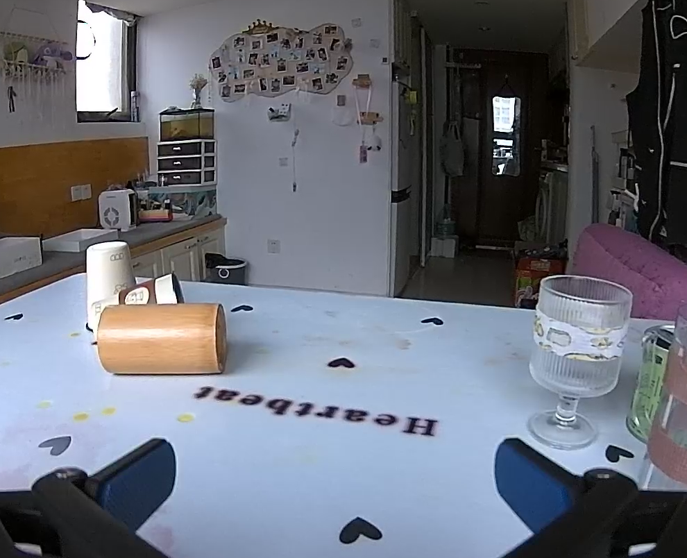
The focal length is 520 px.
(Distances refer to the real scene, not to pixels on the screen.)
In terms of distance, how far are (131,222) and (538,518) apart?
9.602 ft

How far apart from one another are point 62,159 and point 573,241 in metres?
2.920

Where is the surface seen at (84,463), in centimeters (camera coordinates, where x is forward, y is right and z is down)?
(33.3, -19.4, 13.5)

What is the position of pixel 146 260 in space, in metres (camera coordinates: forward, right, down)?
(2.509, -1.007, -0.104)

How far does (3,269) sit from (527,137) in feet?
13.546

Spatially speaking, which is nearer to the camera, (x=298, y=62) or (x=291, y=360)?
(x=291, y=360)

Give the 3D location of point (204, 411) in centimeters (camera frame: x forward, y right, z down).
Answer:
(42.4, -12.0, 11.3)

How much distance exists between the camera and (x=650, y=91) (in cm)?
107.4

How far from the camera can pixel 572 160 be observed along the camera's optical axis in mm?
2705

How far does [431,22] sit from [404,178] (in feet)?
4.612

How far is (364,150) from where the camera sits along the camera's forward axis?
9.612 feet

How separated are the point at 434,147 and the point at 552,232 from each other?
4.182ft

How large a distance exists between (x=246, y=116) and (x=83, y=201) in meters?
1.112

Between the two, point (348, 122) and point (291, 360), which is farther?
point (348, 122)

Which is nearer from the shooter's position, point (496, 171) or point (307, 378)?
point (307, 378)

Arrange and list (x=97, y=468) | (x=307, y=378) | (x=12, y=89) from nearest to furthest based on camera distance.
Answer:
(x=97, y=468)
(x=307, y=378)
(x=12, y=89)

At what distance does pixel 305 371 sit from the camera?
50.5cm

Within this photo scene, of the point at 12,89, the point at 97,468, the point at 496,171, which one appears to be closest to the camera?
the point at 97,468

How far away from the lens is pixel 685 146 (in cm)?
89.4

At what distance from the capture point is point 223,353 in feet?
1.647

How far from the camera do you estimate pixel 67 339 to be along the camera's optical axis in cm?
57.9

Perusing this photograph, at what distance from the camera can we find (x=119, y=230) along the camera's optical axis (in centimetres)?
257.1

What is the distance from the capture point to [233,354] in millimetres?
546
